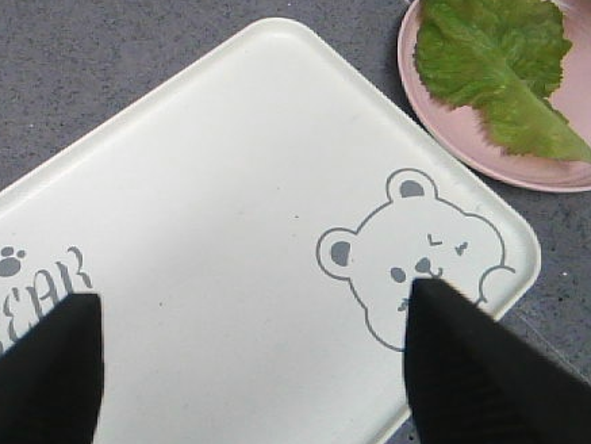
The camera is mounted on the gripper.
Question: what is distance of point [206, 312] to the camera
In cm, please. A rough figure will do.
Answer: 42 centimetres

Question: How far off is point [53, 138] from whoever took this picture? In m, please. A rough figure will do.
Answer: 0.45 metres

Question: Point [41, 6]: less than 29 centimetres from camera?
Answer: no

